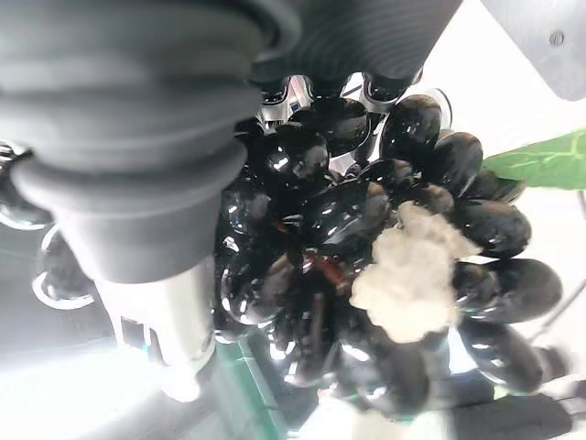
Prompt: How far does pixel (353, 135) lie from the point of view of this shot (centimetres)? Digits only.
Response: 10.4

Prompt: Depth reading at pixel (113, 140) (centimetres)? Digits only.
Response: 4.3

Prompt: depth from camera for pixel (516, 279)
I need it in centimetres. Digits only.
Response: 8.4

